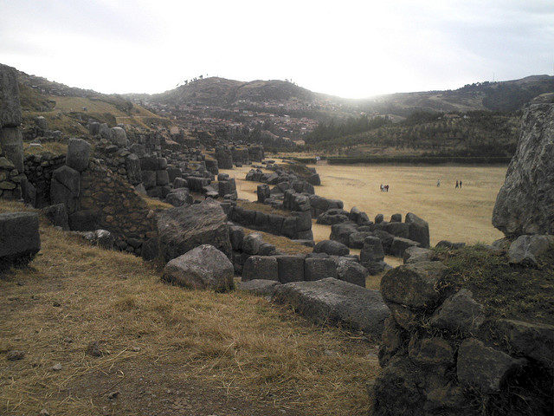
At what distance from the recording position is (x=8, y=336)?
4402 millimetres

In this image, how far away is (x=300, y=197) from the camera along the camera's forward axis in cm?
1911

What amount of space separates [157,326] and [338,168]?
53716 mm

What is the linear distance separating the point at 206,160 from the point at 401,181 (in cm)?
2163

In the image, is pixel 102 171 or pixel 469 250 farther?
pixel 102 171

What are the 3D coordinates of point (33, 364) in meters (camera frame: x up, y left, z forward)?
(-1.57, 2.44, 3.92)

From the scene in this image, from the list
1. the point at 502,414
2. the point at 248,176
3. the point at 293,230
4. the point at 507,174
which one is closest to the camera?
the point at 502,414

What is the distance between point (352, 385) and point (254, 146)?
53.6 metres

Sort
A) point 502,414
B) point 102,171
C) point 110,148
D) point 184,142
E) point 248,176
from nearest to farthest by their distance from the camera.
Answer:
point 502,414
point 102,171
point 110,148
point 248,176
point 184,142

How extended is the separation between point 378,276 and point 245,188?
20.3 metres

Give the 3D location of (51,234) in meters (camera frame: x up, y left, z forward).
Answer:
(-0.59, 5.03, 8.73)

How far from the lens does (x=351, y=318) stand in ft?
17.4

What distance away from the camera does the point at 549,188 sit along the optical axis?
11.8 ft

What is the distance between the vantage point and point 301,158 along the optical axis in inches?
2482

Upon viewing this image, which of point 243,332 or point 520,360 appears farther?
point 243,332

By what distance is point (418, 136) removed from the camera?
236ft

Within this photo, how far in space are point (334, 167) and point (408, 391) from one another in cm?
5600

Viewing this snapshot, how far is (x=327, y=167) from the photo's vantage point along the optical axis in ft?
189

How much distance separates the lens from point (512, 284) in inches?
116

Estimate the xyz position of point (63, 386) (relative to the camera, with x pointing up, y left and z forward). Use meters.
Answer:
(-1.65, 1.97, 3.61)

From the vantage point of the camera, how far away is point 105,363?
404 cm

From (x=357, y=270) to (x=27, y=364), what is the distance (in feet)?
26.4

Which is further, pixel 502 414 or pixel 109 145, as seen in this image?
pixel 109 145
